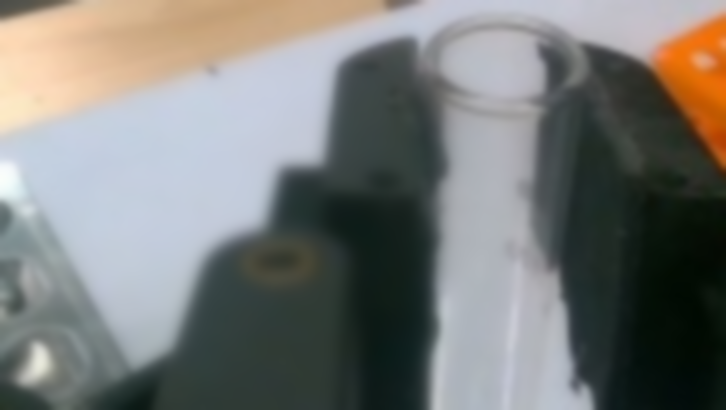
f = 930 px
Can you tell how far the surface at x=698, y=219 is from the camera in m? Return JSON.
{"estimate_m": 0.077}

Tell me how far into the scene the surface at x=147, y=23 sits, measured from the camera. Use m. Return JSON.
{"estimate_m": 0.458}

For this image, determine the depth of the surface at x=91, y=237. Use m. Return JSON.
{"estimate_m": 0.327}

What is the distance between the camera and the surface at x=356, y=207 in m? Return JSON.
{"estimate_m": 0.080}

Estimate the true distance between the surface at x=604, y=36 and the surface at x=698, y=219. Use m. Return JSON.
{"estimate_m": 0.410}

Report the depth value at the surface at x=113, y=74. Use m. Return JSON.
{"estimate_m": 0.425}

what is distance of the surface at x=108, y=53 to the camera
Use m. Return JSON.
{"estimate_m": 0.437}

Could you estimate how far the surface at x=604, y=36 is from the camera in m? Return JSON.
{"estimate_m": 0.466}

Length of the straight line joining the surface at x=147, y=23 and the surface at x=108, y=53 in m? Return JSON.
{"estimate_m": 0.031}

